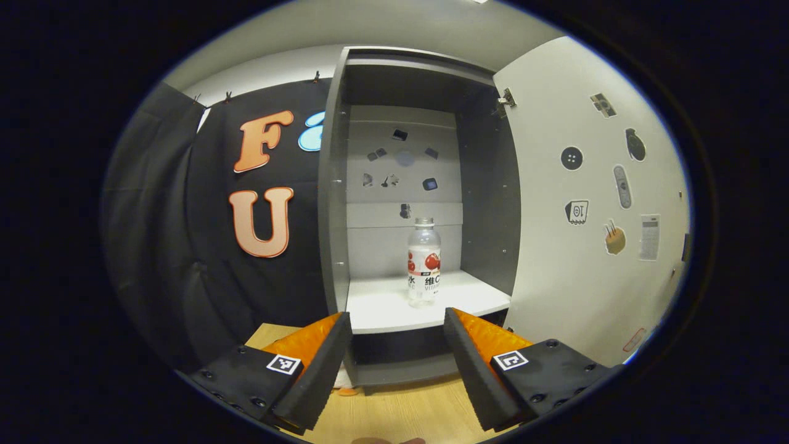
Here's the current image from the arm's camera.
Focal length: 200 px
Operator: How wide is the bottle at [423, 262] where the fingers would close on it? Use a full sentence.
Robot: From the image, the width of the bottle at [423, 262] is estimated at 6.3 centimetres.
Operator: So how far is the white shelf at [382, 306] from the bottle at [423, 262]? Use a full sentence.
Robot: The vector from the white shelf at [382, 306] to the bottle at [423, 262] has a length of 14.5 centimetres.
